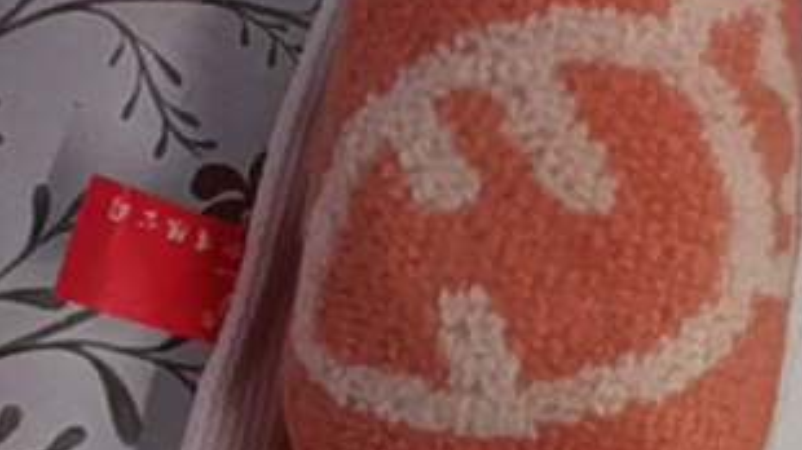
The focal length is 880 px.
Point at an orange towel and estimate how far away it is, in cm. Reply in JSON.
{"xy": [536, 342], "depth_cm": 7.0}
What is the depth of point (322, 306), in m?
0.078
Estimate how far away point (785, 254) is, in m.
0.080
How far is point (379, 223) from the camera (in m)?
0.074
